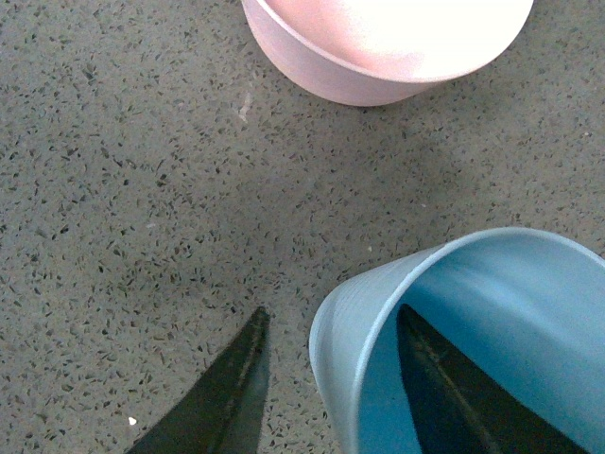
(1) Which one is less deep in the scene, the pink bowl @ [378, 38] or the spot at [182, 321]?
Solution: The spot at [182, 321], by the look of it.
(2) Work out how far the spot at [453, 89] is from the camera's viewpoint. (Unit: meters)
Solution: Estimated at 0.187 meters.
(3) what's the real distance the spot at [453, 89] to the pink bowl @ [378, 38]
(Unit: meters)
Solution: Roughly 0.046 meters.
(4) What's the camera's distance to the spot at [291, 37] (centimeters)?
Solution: Around 11.8 centimeters.
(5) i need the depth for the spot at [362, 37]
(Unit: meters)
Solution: About 0.174 meters from the camera.
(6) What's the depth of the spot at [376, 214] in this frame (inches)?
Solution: It's roughly 6.5 inches from the lens.
